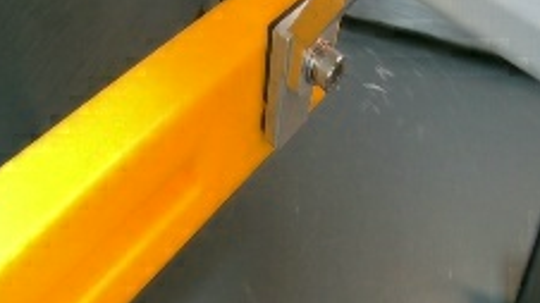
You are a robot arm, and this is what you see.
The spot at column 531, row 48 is thirteen centimetres above the tabletop.
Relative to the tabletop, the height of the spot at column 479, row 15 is thirteen centimetres.
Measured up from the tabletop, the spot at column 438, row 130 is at zero centimetres.
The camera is seventeen centimetres above the tabletop.
